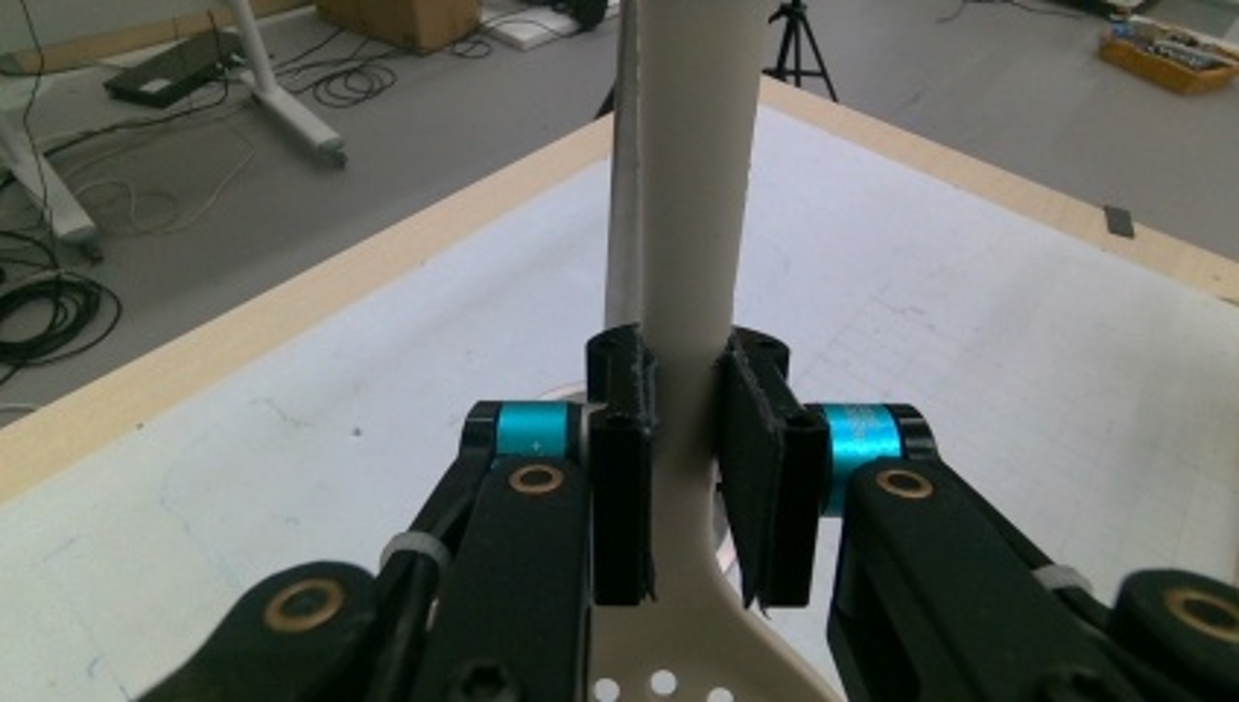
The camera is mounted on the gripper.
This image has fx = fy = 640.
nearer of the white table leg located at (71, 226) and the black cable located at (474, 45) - The white table leg
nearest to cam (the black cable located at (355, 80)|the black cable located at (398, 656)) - The black cable located at (398, 656)
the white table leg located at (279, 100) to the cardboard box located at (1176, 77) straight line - 296.0 centimeters
